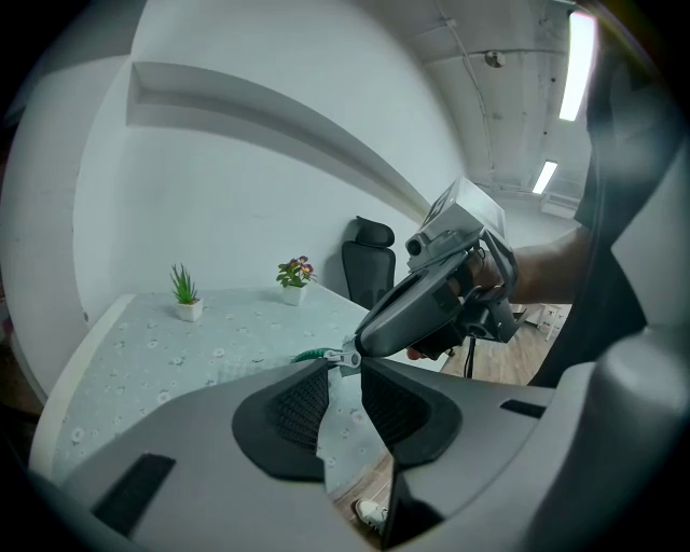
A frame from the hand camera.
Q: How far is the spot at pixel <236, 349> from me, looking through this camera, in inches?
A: 10.4 in
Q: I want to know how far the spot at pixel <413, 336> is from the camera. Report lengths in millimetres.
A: 104 mm
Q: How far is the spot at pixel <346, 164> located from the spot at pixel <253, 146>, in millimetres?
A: 497 mm
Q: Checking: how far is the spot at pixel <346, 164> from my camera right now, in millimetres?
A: 803 mm
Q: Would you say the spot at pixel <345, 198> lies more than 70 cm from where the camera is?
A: yes
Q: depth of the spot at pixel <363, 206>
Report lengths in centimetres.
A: 97.4 cm
